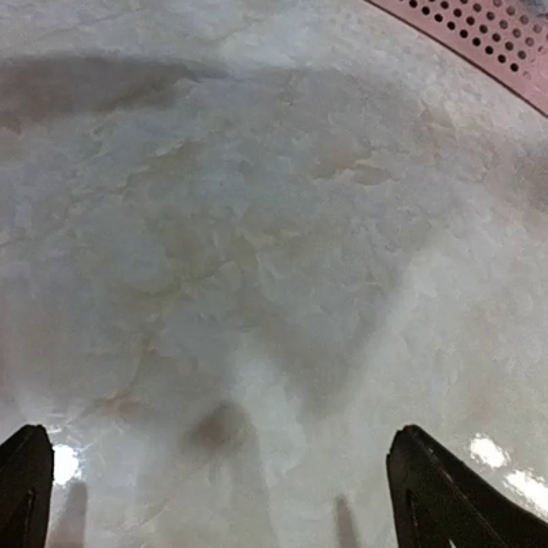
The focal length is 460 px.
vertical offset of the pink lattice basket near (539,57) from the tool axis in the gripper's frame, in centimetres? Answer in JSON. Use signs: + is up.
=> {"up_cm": 8.2}
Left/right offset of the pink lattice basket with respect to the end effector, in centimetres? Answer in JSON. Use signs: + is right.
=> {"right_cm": 29.4}
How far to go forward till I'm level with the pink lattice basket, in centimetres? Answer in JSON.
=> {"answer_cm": 30.8}
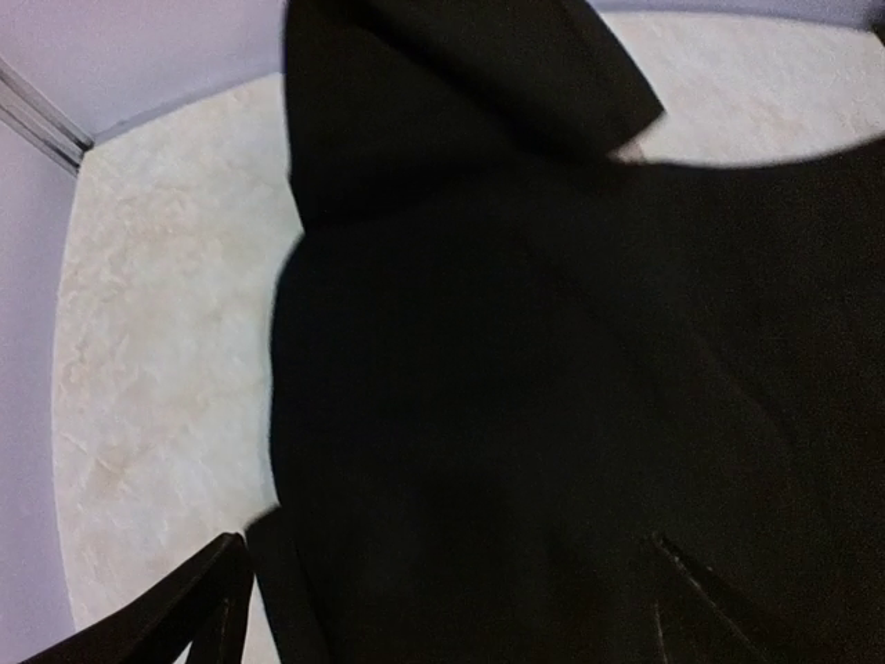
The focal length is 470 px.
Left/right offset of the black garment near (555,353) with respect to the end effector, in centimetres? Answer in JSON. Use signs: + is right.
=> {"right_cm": 5.9}
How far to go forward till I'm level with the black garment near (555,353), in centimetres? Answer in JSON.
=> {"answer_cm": 14.7}
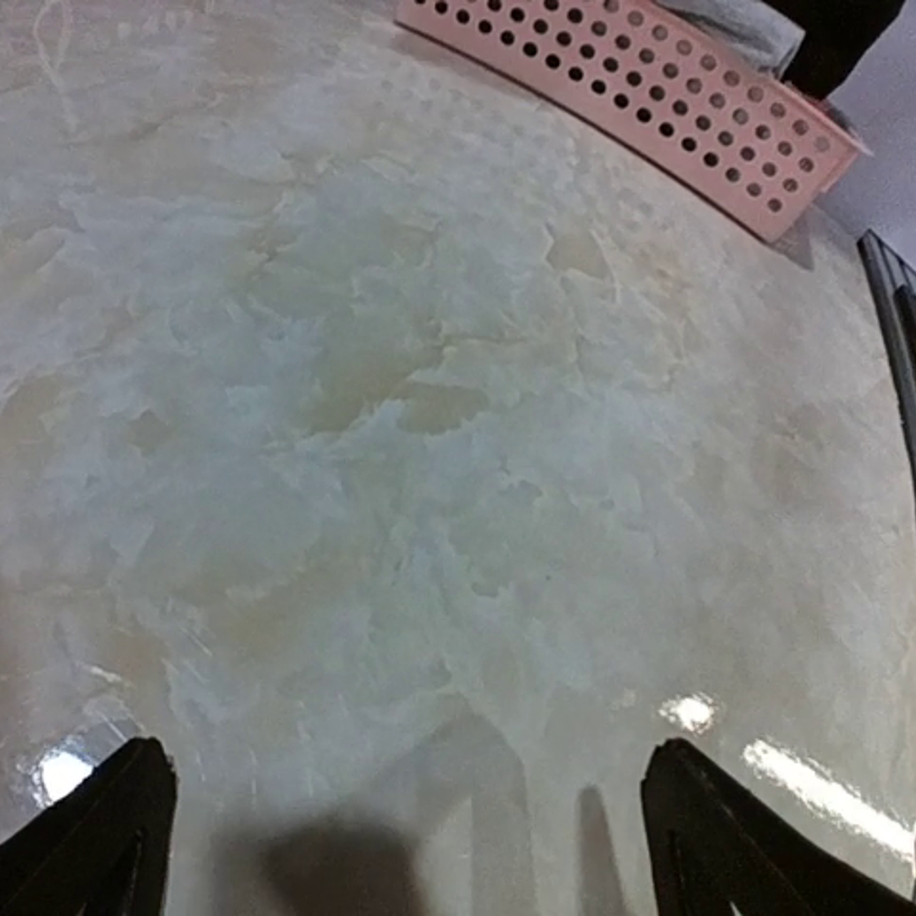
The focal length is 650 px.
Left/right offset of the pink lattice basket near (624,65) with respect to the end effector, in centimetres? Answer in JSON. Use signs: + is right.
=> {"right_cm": 11.7}
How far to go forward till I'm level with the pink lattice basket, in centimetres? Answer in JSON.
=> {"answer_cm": 29.3}
